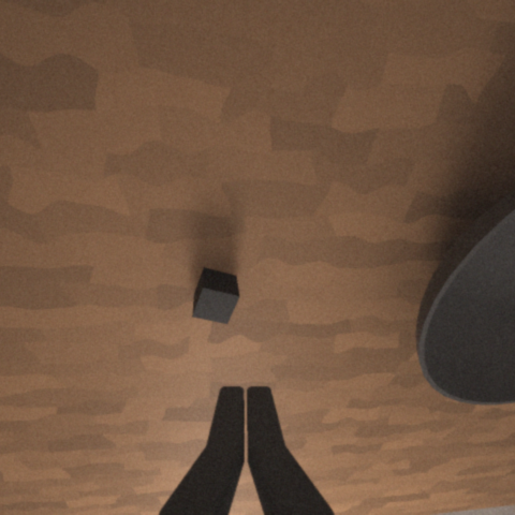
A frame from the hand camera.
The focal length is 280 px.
Do I correct left or right to get aligned with point (508, 144)? Right
Whether the cube is to the gripper's right. No
Compute the distance between the fingertips and the bowl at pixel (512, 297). 21.5 centimetres
Is point (306, 197) on the left or right of the gripper as seen in the photo? Right
Is point (224, 49) within a radius of 6 centimetres around the gripper fingertips? No
How far in front of the tool tip does the cube sit along the gripper's axis, ignoring sideways offset? 5.5 centimetres
depth from camera for point (306, 197) 15.1 centimetres
